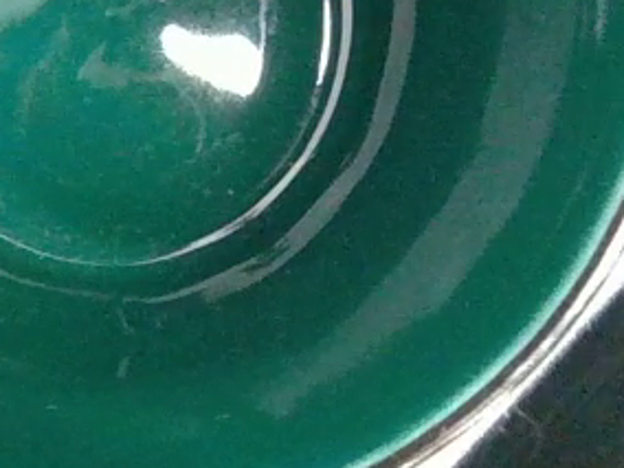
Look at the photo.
The surface at <396, 405> sits 3.9 inches from the camera.
Of the surface at <7, 343> and the surface at <51, 152>, the one nearer the lens is the surface at <7, 343>.
Looking through the camera, the dark teal cup at pixel <104, 135> is about 5.8 inches away.
